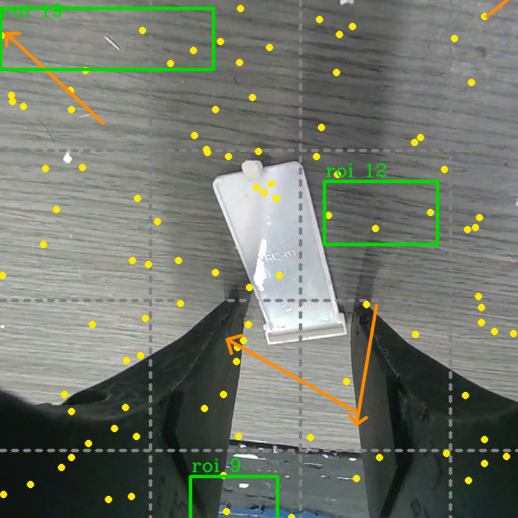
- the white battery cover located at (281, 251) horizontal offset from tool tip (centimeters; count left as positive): 0.3
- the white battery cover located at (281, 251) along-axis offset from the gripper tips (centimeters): 0.5
